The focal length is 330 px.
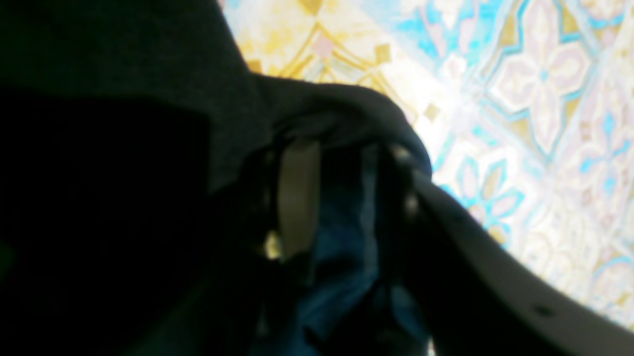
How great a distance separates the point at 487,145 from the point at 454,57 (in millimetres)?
46

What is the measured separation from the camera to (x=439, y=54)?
5.48 inches

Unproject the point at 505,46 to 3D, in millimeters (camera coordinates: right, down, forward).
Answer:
(90, -63, 153)

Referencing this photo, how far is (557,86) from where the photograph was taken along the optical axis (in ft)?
0.565

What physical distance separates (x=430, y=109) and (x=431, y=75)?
0.014 metres

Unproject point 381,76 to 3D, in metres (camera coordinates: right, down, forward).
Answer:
(0.026, -0.040, 0.130)

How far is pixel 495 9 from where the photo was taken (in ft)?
0.484

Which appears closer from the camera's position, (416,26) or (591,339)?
(591,339)

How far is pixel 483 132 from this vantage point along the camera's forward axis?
0.155 m

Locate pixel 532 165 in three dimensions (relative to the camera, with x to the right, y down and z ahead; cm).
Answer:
(11.6, -0.7, 17.0)

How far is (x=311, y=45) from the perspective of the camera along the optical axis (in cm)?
11.8

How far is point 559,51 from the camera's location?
16.9 cm

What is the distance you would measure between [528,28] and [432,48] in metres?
0.063

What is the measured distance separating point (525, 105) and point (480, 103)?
0.107 ft

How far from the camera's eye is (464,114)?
0.149 m

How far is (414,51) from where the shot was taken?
0.442ft

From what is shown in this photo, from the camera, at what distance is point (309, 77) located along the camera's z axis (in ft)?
0.370

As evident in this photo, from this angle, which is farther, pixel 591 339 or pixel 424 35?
pixel 424 35

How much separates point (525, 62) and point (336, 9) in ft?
0.342
